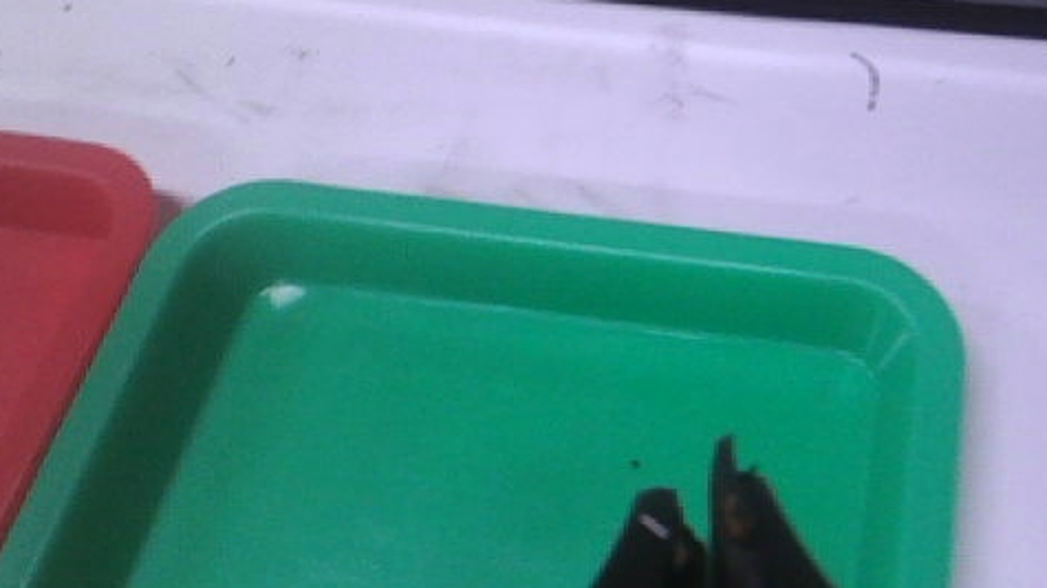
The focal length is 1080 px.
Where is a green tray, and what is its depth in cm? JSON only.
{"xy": [373, 417], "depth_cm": 34.7}
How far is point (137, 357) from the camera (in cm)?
33.0
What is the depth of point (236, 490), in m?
0.34
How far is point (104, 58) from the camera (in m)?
0.44
